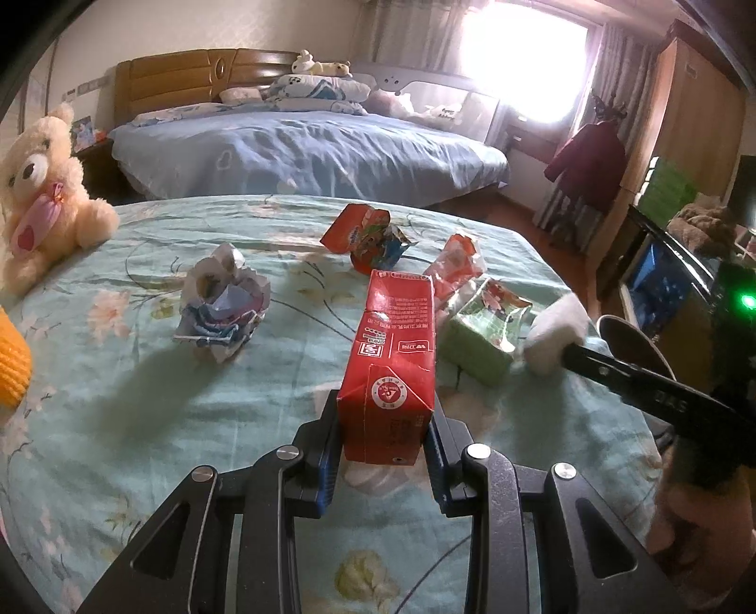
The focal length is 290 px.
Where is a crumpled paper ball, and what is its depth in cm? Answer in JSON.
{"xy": [222, 302], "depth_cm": 15.5}
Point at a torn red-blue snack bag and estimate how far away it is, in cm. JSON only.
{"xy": [368, 236], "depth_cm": 24.9}
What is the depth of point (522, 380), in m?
0.201
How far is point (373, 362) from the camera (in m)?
0.102
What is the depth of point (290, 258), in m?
0.253
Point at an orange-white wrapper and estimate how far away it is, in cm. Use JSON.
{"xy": [456, 264], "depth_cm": 22.6}
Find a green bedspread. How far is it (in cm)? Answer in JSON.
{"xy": [141, 425], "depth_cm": 11.8}
